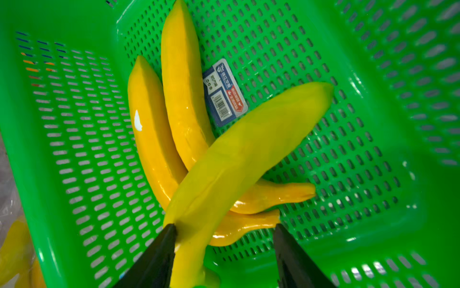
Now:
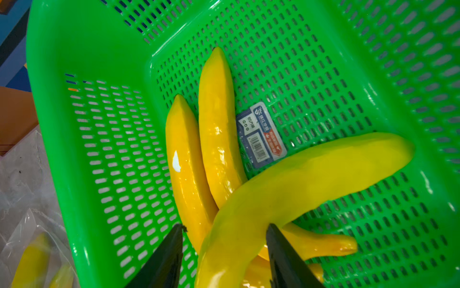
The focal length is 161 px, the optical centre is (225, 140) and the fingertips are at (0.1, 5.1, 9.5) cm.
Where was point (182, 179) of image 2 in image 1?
[144, 138]
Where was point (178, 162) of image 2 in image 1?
[139, 121]
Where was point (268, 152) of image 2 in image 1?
[231, 109]
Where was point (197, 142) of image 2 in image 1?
[160, 103]
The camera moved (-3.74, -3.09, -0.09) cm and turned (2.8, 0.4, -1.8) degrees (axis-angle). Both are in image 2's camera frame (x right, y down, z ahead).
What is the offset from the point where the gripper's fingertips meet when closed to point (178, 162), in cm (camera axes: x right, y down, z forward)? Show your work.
Match in image 1: (139, 121)
Lens distortion: small
Without the rotation = (139, 121) rotated by (-2.8, -0.4, 1.8) degrees = (138, 126)
Parallax in x = 138 - 178 = -40 px
Pixels from centre = 138 - 225 = -87 px
Depth = (focal length * move right - pixels from centre * move ahead) / parallax = (161 * (-3.74) - (-87) * (-0.09)) / (-40) = (-602.14 - 7.83) / (-40) = -609.97 / (-40) = 15.2 cm
Right of the camera: about -4.4 cm
Down from the camera: about 1.9 cm
Offset = (right, down, depth) - fingertips = (-4.4, 1.9, 15.2) - (0.1, 5.1, 9.5) = (-4.5, -3.2, 5.7) cm
Between the fingers? no
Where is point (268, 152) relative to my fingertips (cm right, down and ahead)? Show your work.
Match in image 1: (231, 109)
Lens distortion: small
Without the rotation = (231, 109) rotated by (-2.8, -0.4, 1.8) degrees = (231, 117)
Parallax in x = 231 - 268 = -37 px
Pixels from centre = 231 - 225 = 6 px
Depth = (focal length * move right - pixels from centre * move ahead) / parallax = (161 * (-3.74) - 6 * (-0.09)) / (-37) = (-602.14 - (-0.54)) / (-37) = -601.6 / (-37) = 16.3 cm
Right of the camera = (x - centre x) * depth / focal length = (268 - 225) * 16.3 / 161 = 4.4 cm
Down from the camera = (y - centre y) * depth / focal length = (152 - 140) * 16.3 / 161 = 1.2 cm
Offset = (right, down, depth) - fingertips = (4.4, 1.2, 16.3) - (0.1, 5.1, 9.5) = (4.3, -3.9, 6.8) cm
Between the fingers? no
